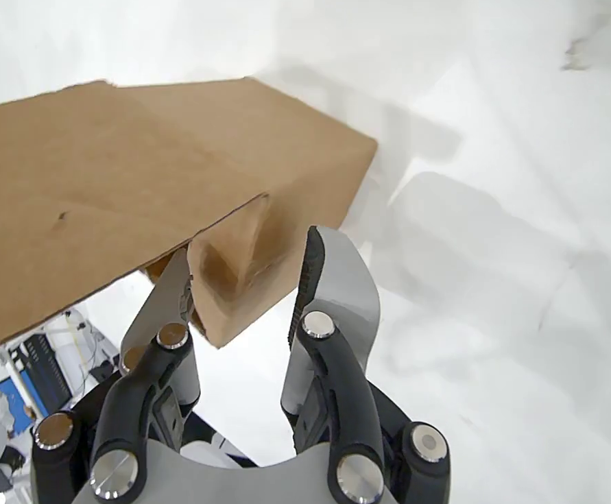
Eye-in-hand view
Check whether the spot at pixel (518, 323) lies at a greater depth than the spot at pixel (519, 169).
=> yes
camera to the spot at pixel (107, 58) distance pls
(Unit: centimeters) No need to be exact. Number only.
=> 23
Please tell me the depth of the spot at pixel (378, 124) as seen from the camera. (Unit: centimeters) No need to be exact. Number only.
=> 14
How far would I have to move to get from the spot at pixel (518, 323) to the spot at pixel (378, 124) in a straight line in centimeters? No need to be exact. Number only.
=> 10
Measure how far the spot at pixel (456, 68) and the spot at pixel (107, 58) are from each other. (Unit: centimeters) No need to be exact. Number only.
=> 25
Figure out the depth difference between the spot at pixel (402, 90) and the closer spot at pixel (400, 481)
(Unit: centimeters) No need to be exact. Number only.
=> 6
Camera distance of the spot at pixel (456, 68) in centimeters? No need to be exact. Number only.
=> 12
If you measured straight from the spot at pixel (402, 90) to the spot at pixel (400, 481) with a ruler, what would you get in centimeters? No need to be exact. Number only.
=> 13
